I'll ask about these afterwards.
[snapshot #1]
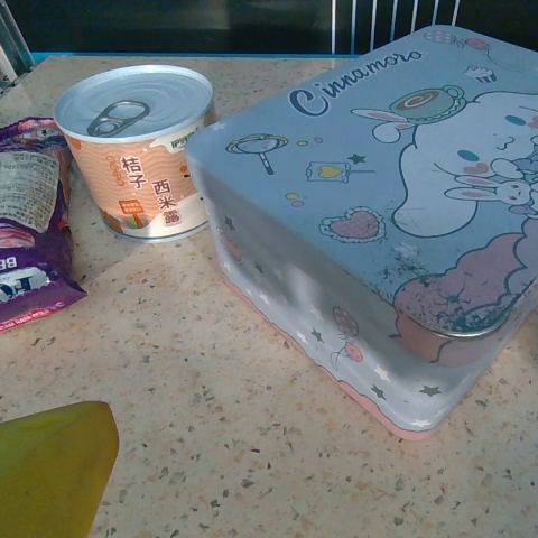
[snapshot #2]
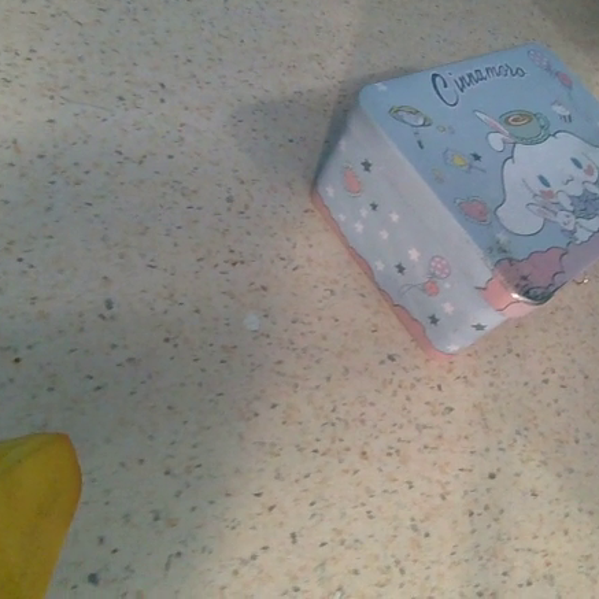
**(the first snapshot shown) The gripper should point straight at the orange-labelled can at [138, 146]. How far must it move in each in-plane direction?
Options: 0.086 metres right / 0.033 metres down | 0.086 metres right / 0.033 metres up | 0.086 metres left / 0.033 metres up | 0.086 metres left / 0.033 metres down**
0.086 metres left / 0.033 metres up

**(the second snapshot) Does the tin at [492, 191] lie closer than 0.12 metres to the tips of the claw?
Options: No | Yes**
No

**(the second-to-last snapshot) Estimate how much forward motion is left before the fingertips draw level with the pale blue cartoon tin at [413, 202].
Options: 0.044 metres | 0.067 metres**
0.067 metres

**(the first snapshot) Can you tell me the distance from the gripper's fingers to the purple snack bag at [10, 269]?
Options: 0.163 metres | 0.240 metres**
0.163 metres

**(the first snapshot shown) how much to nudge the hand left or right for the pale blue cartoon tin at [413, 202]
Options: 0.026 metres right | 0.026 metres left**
0.026 metres right

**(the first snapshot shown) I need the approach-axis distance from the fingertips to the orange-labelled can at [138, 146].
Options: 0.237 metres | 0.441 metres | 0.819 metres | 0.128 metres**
0.128 metres

